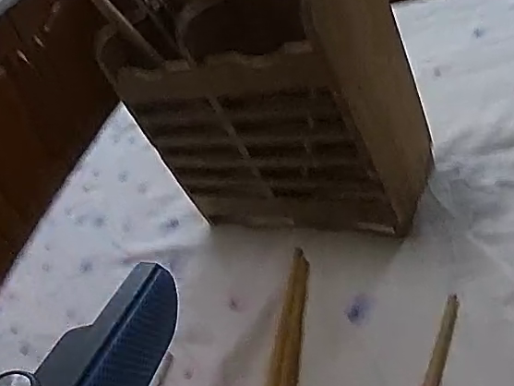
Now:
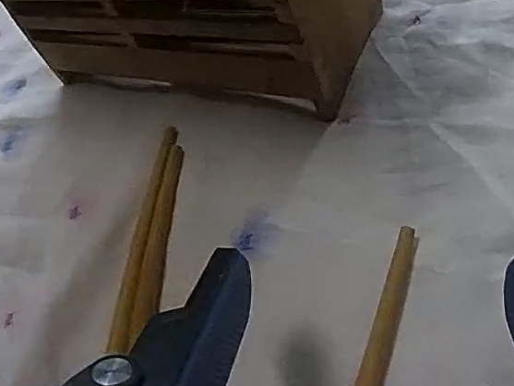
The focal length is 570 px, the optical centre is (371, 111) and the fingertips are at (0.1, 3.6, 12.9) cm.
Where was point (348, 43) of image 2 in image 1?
[412, 190]
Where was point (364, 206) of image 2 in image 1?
[425, 286]
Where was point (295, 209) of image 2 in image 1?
[384, 291]
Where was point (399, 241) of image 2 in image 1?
[447, 304]
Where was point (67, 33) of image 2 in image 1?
[220, 189]
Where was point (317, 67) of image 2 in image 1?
[394, 206]
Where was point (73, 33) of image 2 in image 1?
[225, 189]
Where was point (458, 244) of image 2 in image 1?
[483, 302]
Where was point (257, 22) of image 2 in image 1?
[354, 180]
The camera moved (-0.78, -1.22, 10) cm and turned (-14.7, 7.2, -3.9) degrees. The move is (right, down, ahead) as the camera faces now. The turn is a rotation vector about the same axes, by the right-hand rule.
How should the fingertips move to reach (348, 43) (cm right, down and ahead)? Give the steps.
In image 1: (412, 190)
Lens distortion: small
Corrected for the turn = (412, 190) rotated by (14.7, -7.2, 3.9) degrees = (339, 43)
Parallax in x = 339 - 348 = -9 px, too small to triangulate
Estimated depth: about 17.3 cm
Right of the camera = (x - centre x) * depth / focal length = (348 - 371) * 17.3 / 570 = -0.7 cm
Down from the camera = (y - centre y) * depth / focal length = (43 - 111) * 17.3 / 570 = -2.1 cm
From the fingertips = (right, down, depth) - fingertips = (-0.7, -2.1, 17.3) - (0.1, 3.6, 12.9) = (-0.8, -5.7, 4.4) cm
Would closing now pinch that exact spot? no
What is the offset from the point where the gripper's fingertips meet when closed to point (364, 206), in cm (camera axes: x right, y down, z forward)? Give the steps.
In image 1: (425, 286)
Lens distortion: too large to triangulate
Estimated depth: about 14.9 cm
Right of the camera = (x - centre x) * depth / focal length = (364 - 371) * 14.9 / 570 = -0.2 cm
Down from the camera = (y - centre y) * depth / focal length = (206 - 111) * 14.9 / 570 = 2.5 cm
From the fingertips = (right, down, depth) - fingertips = (-0.2, 2.5, 14.9) - (0.1, 3.6, 12.9) = (-0.3, -1.1, 2.0) cm
Would closing now pinch that exact spot? no
